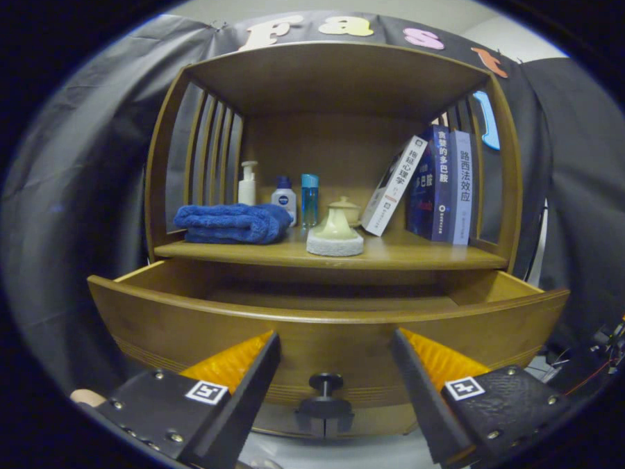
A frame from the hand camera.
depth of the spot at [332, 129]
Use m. 0.574
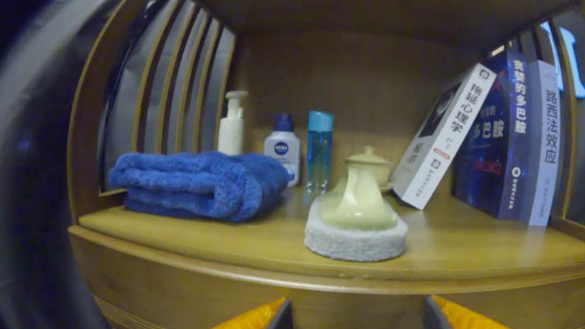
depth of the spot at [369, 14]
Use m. 0.402
